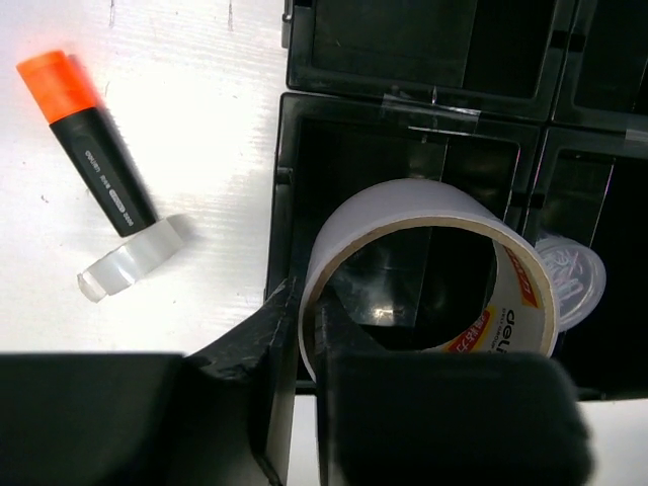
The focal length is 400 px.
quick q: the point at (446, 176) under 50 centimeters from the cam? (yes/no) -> yes
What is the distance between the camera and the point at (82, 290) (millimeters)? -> approximately 221 millimeters
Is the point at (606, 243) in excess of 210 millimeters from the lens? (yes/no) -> yes
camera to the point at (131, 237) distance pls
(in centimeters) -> approximately 24.9 centimeters
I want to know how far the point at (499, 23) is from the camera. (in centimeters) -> approximately 21.4 centimeters
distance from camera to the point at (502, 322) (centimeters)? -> approximately 15.9 centimeters
